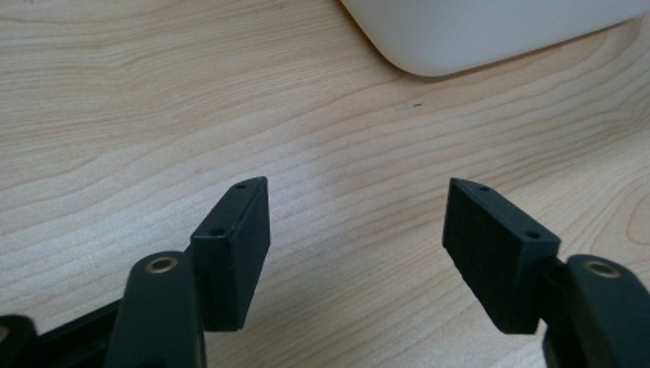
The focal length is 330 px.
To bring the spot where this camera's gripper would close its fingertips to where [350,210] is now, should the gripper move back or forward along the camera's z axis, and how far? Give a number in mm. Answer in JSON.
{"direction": "forward", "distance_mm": 33}

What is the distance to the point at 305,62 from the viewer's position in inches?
7.13

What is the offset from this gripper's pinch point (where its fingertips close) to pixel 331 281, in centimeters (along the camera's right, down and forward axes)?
(-0.7, 3.1, 1.8)

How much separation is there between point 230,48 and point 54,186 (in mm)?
103

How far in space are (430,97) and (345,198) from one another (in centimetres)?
8.2

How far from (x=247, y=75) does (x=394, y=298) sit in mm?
127

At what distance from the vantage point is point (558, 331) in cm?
6.3

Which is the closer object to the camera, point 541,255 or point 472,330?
point 541,255

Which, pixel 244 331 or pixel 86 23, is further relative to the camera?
pixel 86 23

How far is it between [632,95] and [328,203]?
0.22 meters

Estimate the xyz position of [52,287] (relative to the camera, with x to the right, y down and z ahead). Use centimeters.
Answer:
(-9.5, 3.6, 11.5)

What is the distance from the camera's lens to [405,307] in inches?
5.18

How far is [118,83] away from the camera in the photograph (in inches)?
6.12

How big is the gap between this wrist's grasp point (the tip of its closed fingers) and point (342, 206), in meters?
0.03

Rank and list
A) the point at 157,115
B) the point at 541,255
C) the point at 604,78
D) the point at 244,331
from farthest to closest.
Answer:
the point at 604,78 > the point at 157,115 > the point at 244,331 > the point at 541,255

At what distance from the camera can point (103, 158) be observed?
0.453 feet

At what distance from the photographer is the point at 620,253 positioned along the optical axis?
15.9 centimetres

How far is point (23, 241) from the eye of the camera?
11.9cm

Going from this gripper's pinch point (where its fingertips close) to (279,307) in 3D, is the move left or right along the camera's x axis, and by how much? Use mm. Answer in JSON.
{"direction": "left", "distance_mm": 27}

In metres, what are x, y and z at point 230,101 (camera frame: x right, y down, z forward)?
(-0.046, -0.040, 0.161)

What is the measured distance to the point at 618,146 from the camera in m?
0.19

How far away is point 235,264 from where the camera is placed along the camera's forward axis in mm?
71

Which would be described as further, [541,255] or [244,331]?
[244,331]

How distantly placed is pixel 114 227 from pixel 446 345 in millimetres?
136

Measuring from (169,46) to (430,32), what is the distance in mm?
131

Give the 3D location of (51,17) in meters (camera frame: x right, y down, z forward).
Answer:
(-0.137, -0.084, 0.166)

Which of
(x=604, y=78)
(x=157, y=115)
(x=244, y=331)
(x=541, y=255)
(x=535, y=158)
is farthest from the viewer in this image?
(x=604, y=78)
